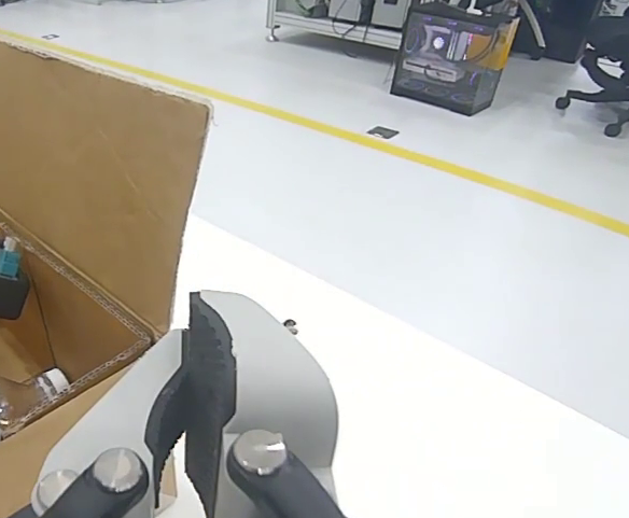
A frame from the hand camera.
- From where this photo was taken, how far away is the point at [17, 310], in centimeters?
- I'd estimate 31.2 centimeters.
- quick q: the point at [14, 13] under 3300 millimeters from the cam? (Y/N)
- N
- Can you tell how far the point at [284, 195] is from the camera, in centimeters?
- It's 200.6 centimeters away.
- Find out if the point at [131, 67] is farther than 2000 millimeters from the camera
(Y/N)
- Y
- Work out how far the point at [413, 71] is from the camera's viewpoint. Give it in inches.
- Roughly 114.4 inches.
